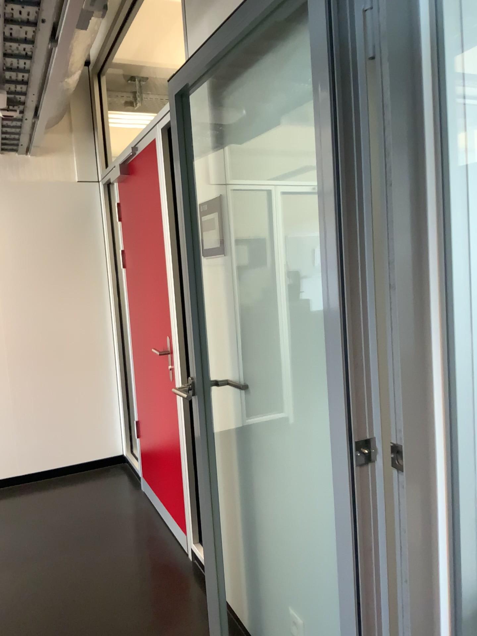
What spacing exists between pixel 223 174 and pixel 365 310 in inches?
36.9

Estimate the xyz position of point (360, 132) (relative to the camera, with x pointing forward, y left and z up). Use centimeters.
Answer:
(105, -24, 36)

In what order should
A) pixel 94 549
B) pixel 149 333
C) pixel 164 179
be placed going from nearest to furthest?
pixel 164 179
pixel 94 549
pixel 149 333

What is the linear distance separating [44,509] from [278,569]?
216 cm

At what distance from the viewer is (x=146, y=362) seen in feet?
10.6

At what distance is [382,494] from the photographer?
3.78 ft

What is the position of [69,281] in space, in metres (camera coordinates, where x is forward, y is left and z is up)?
(3.89, 1.24, 0.26)

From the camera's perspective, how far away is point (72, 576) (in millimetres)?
2580

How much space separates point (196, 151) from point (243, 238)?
0.43m

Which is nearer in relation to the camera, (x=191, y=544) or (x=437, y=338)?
(x=437, y=338)

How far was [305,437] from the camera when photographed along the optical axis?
4.89 ft

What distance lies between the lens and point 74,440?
3.97 metres

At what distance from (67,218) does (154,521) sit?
2183 millimetres

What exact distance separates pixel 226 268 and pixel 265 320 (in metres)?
0.33

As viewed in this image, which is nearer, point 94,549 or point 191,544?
point 191,544

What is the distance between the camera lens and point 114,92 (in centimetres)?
403

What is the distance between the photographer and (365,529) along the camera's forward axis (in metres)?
1.12

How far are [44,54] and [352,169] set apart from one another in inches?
63.1

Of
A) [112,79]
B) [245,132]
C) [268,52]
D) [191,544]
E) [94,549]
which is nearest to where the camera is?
[268,52]

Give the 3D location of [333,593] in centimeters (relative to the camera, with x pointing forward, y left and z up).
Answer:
(141, -25, -73)

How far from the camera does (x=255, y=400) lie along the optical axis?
5.81 feet

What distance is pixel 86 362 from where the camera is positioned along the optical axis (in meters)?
3.98

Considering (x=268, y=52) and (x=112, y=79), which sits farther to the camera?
(x=112, y=79)
